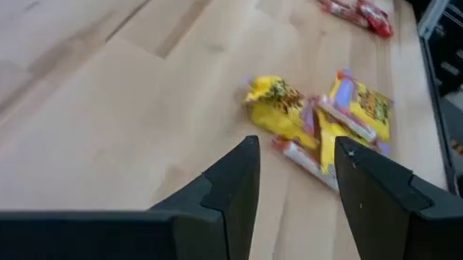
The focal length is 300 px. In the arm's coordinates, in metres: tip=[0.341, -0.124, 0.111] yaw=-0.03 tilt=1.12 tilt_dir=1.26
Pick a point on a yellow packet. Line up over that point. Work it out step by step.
Yellow packet: pixel (280, 107)
Where the gripper would land: (197, 229)
Error right in the image ~ 0.046 m
Error up in the image ~ 0.096 m
Image right, in the arm's axes = (cos(yaw), sin(yaw)) = (cos(-0.03), sin(-0.03)) = (1.000, -0.030)
Image up, in the arm's axes = (-sin(yaw), cos(yaw)) = (0.030, 1.000)
Move = error right * image right + error up * image up = 0.046 * (1.000, -0.030) + 0.096 * (0.030, 1.000) = (0.049, 0.095) m
Goal = tip + move = (0.341, -0.124) + (0.049, 0.095) = (0.390, -0.029) m
Length of the move = sqrt(0.049**2 + 0.095**2) = 0.107 m
Already lined up (within 0.02 m)? 0.107 >= 0.02, so no
